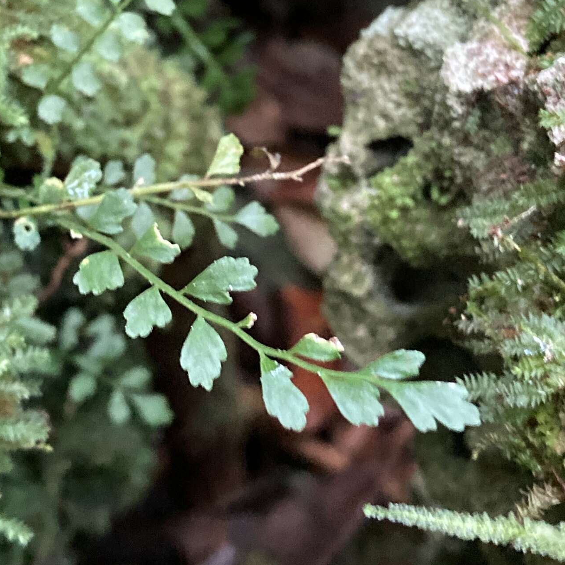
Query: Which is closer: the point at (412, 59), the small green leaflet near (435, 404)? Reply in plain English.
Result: Of the two, the point at (412, 59) and the small green leaflet near (435, 404), the one nearest the camera is the small green leaflet near (435, 404).
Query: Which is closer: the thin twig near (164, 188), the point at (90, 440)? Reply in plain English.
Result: Of the two, the thin twig near (164, 188) and the point at (90, 440), the one nearest the camera is the thin twig near (164, 188).
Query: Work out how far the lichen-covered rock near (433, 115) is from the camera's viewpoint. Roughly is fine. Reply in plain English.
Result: The camera is separated from the lichen-covered rock near (433, 115) by 16 centimetres.
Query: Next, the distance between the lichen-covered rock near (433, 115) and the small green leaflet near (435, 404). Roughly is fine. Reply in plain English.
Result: Going straight from the lichen-covered rock near (433, 115) to the small green leaflet near (435, 404) covers 5 centimetres.
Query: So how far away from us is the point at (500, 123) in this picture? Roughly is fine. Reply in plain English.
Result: Seen from the camera, the point at (500, 123) lies at a depth of 15 centimetres.
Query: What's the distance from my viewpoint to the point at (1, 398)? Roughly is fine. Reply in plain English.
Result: Seen from the camera, the point at (1, 398) lies at a depth of 16 centimetres.
